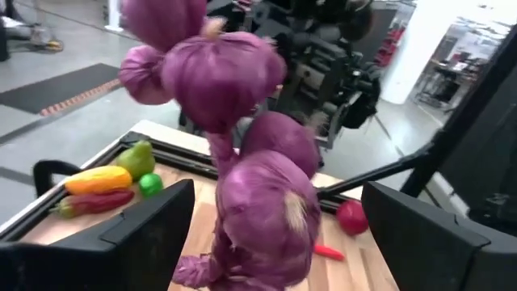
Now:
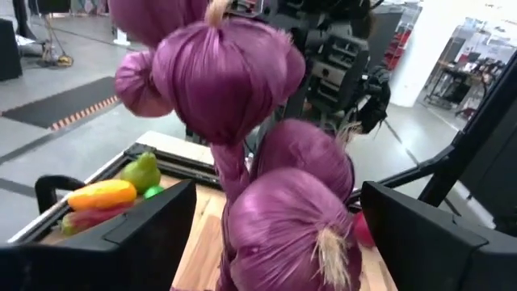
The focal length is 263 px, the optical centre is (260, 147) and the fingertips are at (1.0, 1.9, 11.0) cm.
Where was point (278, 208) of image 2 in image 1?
[258, 179]
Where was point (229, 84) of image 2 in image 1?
[223, 87]
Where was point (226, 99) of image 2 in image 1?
[220, 99]
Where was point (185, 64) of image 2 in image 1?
[190, 72]
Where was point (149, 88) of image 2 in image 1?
[152, 80]
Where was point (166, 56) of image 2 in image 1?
[175, 65]
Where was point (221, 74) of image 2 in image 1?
[217, 81]
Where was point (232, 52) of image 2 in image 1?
[225, 64]
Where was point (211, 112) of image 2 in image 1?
[208, 108]
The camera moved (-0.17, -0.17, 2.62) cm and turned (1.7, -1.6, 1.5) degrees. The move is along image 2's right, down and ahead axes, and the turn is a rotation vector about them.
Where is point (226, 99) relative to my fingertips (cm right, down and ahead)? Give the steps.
In image 1: (220, 99)
Lens distortion: small
With the camera's turn undone = (220, 99) rotated by (-1.7, 1.6, -1.5) degrees = (227, 108)
Disparity in y = 108 - 99 = 9 px, too small to triangulate
Estimated depth ≈ 10.2 cm
Right of the camera = (x - centre x) * depth / focal length = (226 - 260) * 10.2 / 263 = -1.3 cm
Down from the camera = (y - centre y) * depth / focal length = (99 - 147) * 10.2 / 263 = -1.9 cm
From the fingertips = (right, down, depth) - fingertips = (-1.3, -1.9, 10.2) - (1.0, 1.9, 11.0) = (-2.3, -3.8, -0.8) cm
Between the fingers? no
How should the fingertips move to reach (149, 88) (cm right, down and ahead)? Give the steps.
In image 1: (152, 80)
Lens distortion: small
With the camera's turn undone = (152, 80) rotated by (-1.7, 1.6, -1.5) degrees = (160, 92)
Disparity in x = 160 - 149 = 11 px
Pixels from centre = 160 - 260 = -100 px
Depth = (focal length * move right - pixels from centre * move ahead) / disparity = (263 * (-0.17) - (-100) * 2.62) / 11 = (-44.71 - (-262)) / 11 = 217.29 / 11 = 19.8 cm
Right of the camera = (x - centre x) * depth / focal length = (149 - 260) * 19.8 / 263 = -8.4 cm
Down from the camera = (y - centre y) * depth / focal length = (88 - 147) * 19.8 / 263 = -4.4 cm
From the fingertips = (right, down, depth) - fingertips = (-8.4, -4.4, 19.8) - (1.0, 1.9, 11.0) = (-9.4, -6.3, 8.8) cm
Between the fingers? no
